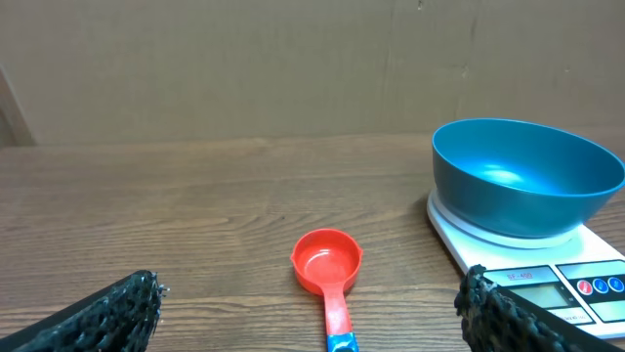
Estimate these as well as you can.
Would the horizontal pixel coordinate of the centre be smaller than that of the blue bowl near (528,179)?
yes
Which way should the camera pan to push the blue bowl near (528,179) out of the frame as quickly as possible: left or right?
left
